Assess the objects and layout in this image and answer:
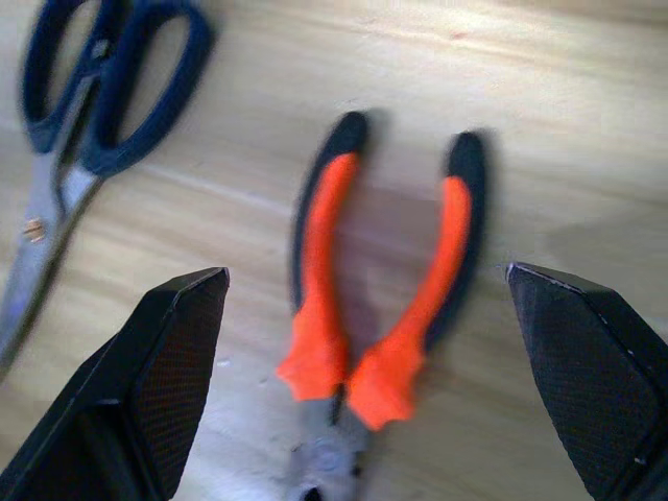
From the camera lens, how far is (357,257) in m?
0.139

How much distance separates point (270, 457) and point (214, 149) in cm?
11.4

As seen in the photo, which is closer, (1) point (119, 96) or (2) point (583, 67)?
(2) point (583, 67)

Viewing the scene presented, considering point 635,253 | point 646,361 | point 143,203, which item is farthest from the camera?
point 143,203

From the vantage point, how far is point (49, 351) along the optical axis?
0.550 ft

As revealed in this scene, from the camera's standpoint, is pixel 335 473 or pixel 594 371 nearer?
pixel 594 371

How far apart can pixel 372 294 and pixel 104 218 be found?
115mm

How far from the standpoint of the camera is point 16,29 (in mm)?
194

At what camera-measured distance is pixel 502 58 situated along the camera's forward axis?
0.134 meters

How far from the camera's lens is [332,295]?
13.2 centimetres

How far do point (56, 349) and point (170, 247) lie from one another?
66 mm

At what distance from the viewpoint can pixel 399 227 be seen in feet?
0.447

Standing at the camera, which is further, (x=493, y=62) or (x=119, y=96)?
(x=119, y=96)

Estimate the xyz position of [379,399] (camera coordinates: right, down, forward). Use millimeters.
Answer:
(15, 43, 118)

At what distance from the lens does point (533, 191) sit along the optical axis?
0.126 meters

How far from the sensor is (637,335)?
65 mm

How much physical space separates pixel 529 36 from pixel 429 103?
3.8cm

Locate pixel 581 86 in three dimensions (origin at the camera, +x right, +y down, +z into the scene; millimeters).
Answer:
(79, -51, 127)

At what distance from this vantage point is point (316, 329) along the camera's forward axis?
4.99 inches

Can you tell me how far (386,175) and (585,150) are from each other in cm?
6.1

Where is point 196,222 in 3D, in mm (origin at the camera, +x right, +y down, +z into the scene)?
(-50, -10, 157)

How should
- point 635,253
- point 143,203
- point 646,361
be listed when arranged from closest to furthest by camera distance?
1. point 646,361
2. point 635,253
3. point 143,203

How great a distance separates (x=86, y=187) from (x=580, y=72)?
0.608ft
